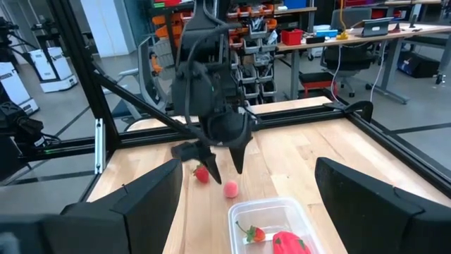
(1) Is 30 centimeters more than the distance from the fingertips to the strawberry near column 202, row 176?
Solution: no
(2) Is 40 centimeters more than the distance from the fingertips to the red toy fruit near column 289, row 244?
Solution: yes
